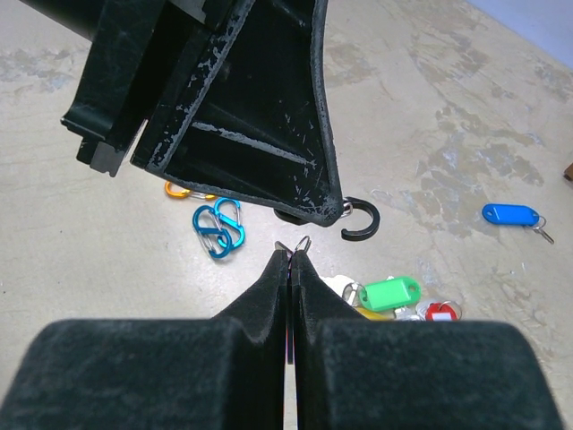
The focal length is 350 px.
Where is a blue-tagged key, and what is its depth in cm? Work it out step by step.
Pixel: (500, 214)
Opposite edges: (484, 206), (543, 226)
Span in the image = sqrt((543 - 484)**2 + (226 - 206)**2) = 62 px
True span ~ 5.2 cm
Distance = focal length * true span / span in the image = 350 * 5.2 / 62 = 29.4 cm
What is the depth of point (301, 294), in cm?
9.5
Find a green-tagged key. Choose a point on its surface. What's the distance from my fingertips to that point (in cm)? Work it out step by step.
Where the fingertips would meet: at (289, 257), depth ~ 15.0 cm
Green-tagged key: at (395, 293), depth ~ 26.8 cm
Forward = object depth - fingertip depth = 26.8 - 15.0 = 11.8 cm
Right of the fingertips ~ 8.0 cm
Down from the fingertips ~ 4.0 cm
Total distance = sqrt(forward**2 + right**2 + down**2) = sqrt(11.8**2 + 8.0**2 + 4.0**2) = 14.8 cm
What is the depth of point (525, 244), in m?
0.299
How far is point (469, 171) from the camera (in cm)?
34.0
